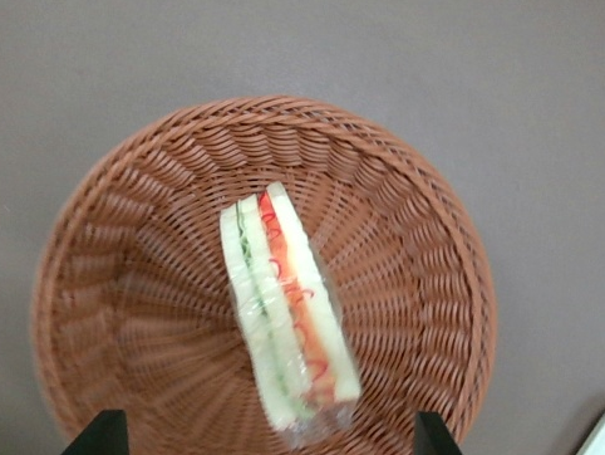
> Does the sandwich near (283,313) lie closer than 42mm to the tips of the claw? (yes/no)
No
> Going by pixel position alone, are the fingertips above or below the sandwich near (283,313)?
Below
